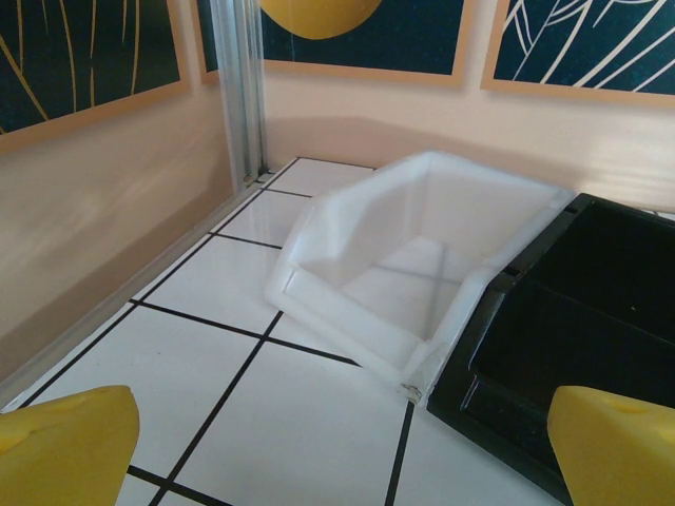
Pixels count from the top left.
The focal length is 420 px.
gap between jaw tips and the black container at [577, 311]? About 26.5cm.
